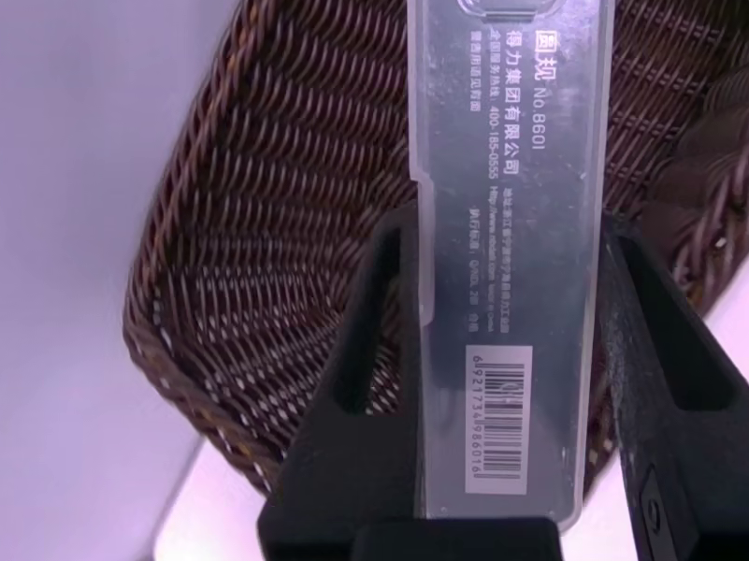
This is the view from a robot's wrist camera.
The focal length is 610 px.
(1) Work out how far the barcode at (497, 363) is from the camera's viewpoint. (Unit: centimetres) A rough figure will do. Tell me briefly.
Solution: The camera sees the barcode at (497, 363) at a depth of 15 centimetres.
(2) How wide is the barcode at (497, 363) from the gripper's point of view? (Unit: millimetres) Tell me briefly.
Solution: The barcode at (497, 363) measures 16 millimetres across.
